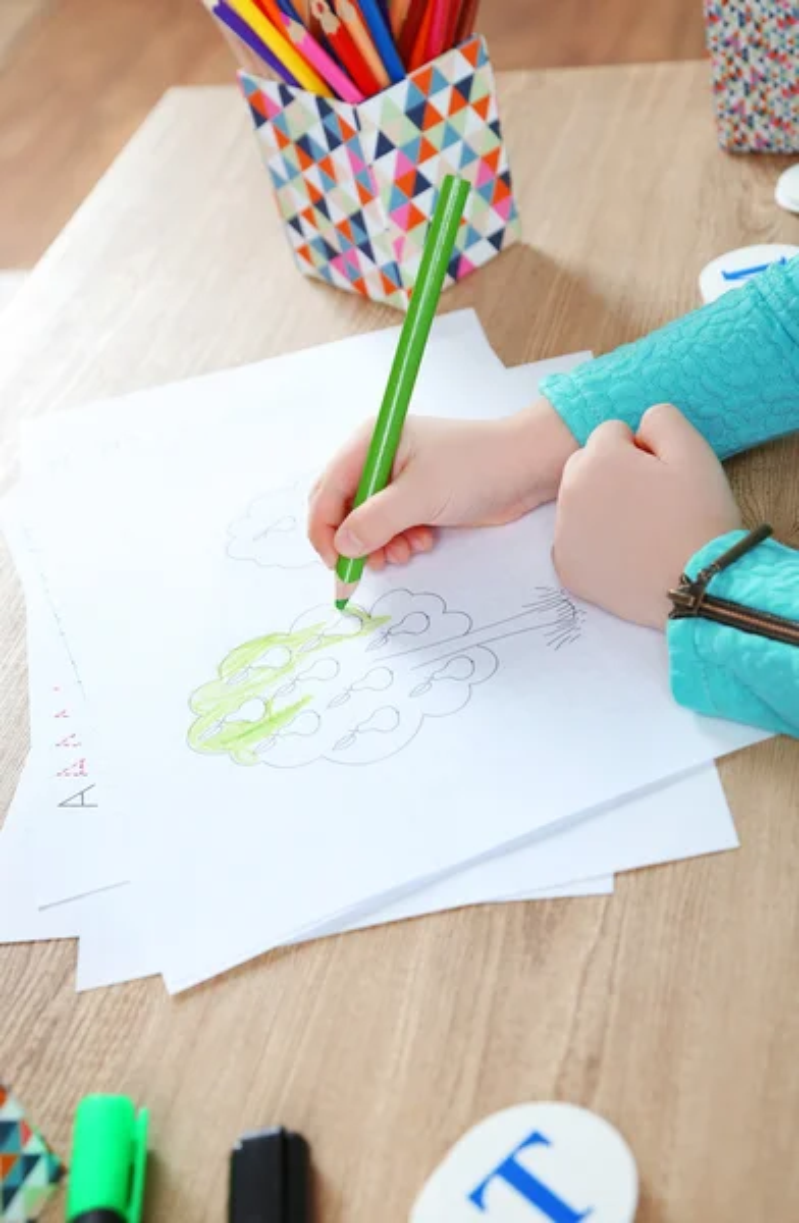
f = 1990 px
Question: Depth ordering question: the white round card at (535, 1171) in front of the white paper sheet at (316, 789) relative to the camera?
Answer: Yes.

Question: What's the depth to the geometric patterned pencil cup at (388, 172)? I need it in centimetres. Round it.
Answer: That's 78 centimetres.

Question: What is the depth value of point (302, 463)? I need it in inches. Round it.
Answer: 30 inches, roughly.

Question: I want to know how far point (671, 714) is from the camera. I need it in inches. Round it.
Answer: Approximately 25 inches.

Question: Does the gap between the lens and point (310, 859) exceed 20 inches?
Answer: Yes.

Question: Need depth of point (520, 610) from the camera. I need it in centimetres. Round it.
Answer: About 68 centimetres.

